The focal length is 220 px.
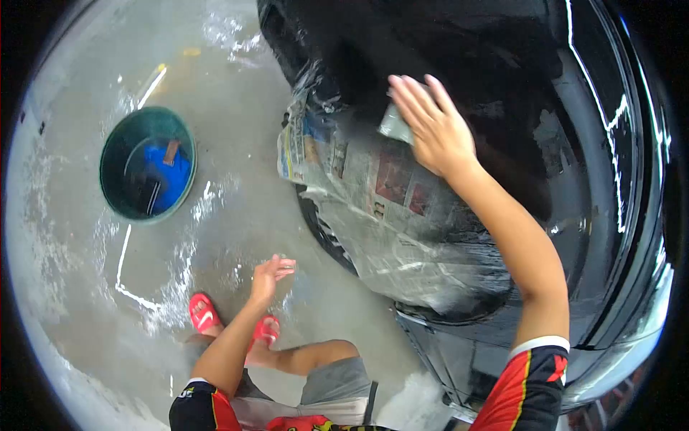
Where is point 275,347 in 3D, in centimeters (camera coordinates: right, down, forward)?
(-29.7, 59.1, 80.4)

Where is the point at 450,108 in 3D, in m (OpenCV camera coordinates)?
(0.156, -0.152, 0.268)

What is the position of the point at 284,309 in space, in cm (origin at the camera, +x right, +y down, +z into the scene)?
(-24.9, 41.3, 85.5)

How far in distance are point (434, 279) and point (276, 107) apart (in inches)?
36.06

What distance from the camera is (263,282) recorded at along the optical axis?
401 millimetres

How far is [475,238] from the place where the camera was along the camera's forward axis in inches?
15.96

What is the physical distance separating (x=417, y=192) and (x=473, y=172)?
20.0 cm

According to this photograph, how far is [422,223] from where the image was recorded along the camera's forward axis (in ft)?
1.606

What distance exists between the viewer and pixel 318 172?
63.9 centimetres

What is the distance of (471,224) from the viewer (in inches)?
15.89

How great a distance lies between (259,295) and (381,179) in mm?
367

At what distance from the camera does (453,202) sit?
1.392 ft

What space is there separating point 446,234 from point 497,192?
0.220 m

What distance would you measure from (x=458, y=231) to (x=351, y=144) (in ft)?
1.025

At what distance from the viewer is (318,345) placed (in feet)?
1.934

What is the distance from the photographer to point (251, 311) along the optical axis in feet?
1.157

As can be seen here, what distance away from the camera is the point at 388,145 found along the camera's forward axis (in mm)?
445

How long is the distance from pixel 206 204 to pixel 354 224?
532 mm
